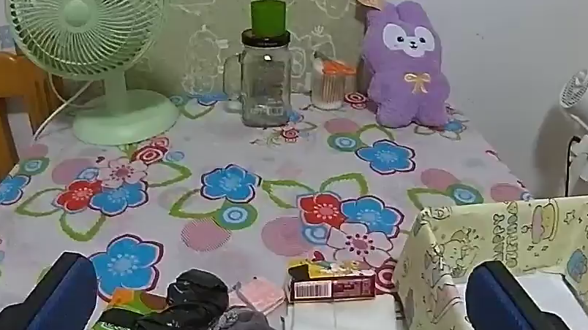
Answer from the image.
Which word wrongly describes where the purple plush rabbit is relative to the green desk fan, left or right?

left

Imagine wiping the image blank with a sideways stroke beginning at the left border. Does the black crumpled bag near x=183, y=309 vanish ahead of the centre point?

yes

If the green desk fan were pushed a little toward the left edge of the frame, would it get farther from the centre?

yes

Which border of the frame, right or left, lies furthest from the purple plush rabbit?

left

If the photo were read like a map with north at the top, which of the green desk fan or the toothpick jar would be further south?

the toothpick jar

